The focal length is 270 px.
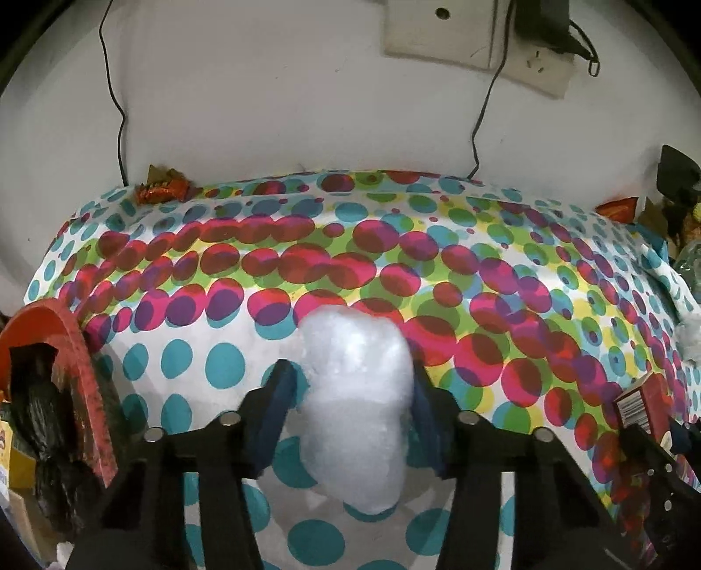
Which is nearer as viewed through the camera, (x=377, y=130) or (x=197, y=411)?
(x=197, y=411)

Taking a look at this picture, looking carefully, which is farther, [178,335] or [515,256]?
[515,256]

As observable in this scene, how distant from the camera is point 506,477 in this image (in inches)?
3.61

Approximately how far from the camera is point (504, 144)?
194 millimetres

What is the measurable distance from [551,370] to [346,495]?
0.13 metres

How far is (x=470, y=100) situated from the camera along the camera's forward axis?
0.17 metres

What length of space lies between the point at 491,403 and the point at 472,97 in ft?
0.75

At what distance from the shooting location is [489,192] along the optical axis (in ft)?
0.72

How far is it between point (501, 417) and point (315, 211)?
0.605 feet

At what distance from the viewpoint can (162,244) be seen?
183 millimetres

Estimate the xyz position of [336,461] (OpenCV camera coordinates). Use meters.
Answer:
(-0.005, 0.059, 0.084)

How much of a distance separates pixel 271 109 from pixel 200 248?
131 mm

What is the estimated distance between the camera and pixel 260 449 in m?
0.07

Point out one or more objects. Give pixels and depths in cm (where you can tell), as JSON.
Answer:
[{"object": "red tray", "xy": [77, 360]}, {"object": "black bag", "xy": [37, 395]}, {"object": "white crumpled plastic bag", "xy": [357, 404], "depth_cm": 9.3}]

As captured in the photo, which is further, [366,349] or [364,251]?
[364,251]

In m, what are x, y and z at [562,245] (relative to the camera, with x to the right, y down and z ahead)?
(0.191, -0.047, 0.184)

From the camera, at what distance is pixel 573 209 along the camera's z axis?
0.728ft

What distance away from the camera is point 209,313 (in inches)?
5.67
